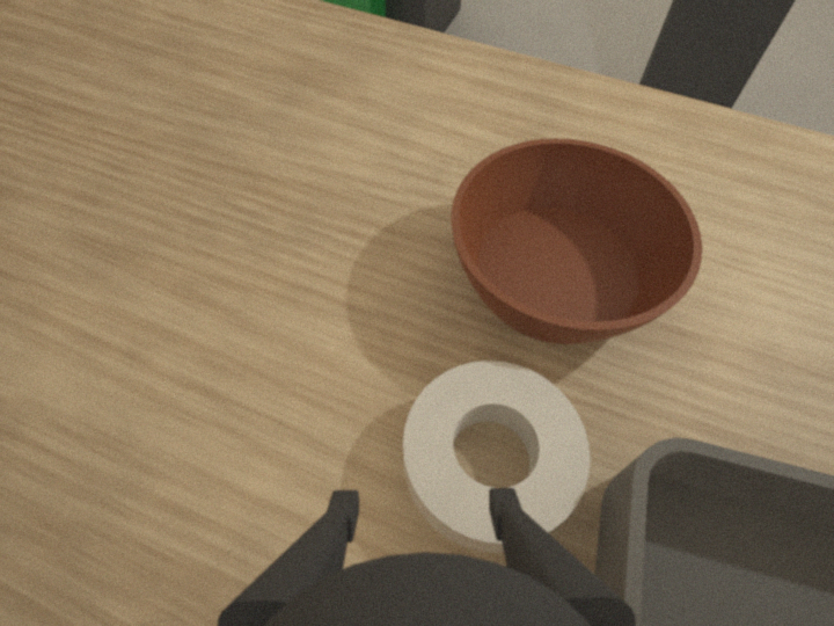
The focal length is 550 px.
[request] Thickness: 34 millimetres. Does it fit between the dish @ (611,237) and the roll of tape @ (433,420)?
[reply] no
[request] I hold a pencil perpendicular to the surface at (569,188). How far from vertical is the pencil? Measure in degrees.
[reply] 67 degrees
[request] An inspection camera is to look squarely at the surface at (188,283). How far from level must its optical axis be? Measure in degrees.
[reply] 90 degrees
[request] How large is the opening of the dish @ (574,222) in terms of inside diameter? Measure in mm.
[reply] 100 millimetres
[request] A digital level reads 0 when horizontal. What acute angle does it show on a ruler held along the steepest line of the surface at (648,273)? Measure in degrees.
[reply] 65 degrees
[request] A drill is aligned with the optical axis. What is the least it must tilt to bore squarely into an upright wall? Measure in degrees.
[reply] 58 degrees
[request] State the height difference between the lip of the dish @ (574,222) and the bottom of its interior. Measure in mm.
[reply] 32 millimetres
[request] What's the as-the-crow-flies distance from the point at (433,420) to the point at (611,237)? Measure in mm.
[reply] 137 millimetres
